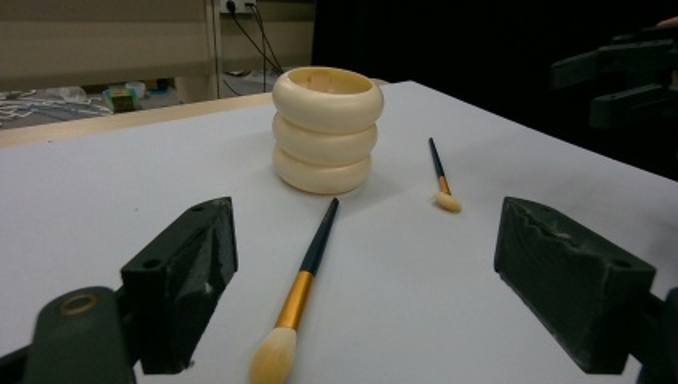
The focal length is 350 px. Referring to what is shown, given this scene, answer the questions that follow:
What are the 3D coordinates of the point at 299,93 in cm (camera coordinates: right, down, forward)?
(-3.3, -8.2, 28.9)

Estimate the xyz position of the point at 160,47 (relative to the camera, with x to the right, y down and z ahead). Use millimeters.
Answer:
(-775, -631, 1497)

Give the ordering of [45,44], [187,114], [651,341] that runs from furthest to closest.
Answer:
1. [45,44]
2. [187,114]
3. [651,341]

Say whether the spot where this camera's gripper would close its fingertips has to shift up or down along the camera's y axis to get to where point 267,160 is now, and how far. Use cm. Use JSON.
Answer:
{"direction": "up", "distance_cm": 4.2}

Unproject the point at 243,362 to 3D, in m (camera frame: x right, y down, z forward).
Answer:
(-0.054, 0.096, 0.195)

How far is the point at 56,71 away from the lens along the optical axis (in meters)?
1.29

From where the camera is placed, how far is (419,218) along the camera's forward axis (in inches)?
12.96

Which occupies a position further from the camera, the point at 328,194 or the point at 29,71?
the point at 29,71

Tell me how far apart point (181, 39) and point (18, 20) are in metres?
0.54

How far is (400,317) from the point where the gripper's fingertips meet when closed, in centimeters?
14.6

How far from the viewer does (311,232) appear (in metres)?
0.29

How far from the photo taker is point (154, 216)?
0.28 m

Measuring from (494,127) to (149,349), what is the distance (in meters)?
0.59

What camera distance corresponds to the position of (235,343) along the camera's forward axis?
20.4cm

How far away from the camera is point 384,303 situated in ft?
0.79

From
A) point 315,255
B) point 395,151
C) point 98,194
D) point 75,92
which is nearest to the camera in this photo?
point 315,255

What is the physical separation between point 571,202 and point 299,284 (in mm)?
331

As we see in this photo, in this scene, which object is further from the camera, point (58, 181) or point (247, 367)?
point (58, 181)

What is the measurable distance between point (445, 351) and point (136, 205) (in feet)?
0.88

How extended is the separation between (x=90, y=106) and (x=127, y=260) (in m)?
2.21

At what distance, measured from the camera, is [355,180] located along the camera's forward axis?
0.34m

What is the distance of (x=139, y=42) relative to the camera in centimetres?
143.3

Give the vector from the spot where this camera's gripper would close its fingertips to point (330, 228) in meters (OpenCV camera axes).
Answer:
(-0.017, 0.023, 0.180)

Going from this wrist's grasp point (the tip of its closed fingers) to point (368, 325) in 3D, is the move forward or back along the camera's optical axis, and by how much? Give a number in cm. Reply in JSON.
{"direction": "forward", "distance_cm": 11.2}

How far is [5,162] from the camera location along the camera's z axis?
1.047 feet

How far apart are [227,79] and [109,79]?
600mm

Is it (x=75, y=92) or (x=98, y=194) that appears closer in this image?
(x=98, y=194)
